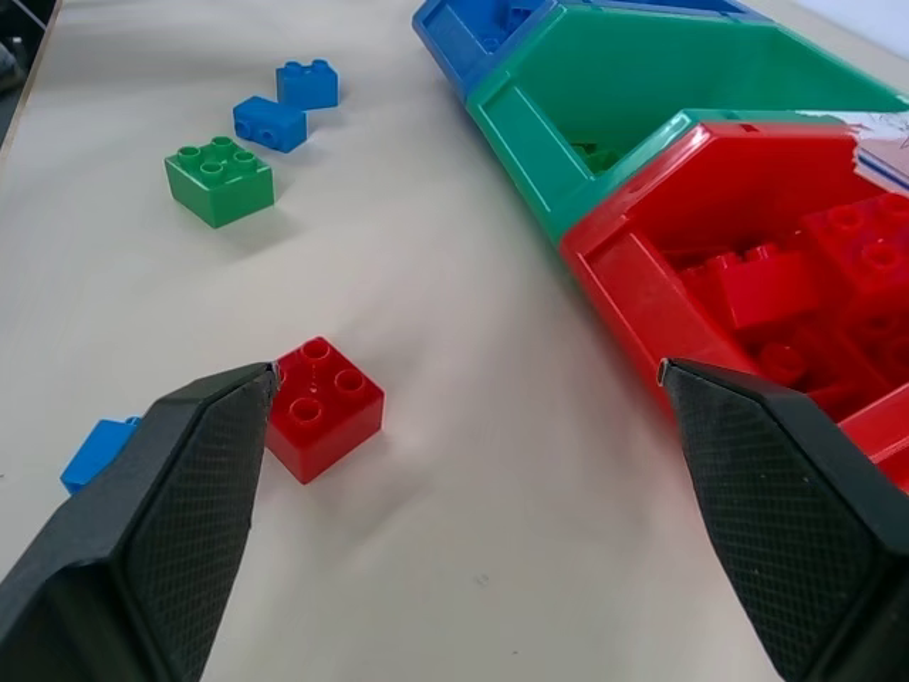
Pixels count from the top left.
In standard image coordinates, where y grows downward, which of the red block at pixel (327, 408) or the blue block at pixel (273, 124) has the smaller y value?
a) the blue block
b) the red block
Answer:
a
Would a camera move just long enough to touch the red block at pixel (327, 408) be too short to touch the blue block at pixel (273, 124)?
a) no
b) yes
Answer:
b
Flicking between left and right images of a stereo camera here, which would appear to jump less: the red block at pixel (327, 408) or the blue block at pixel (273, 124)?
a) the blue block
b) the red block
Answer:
a
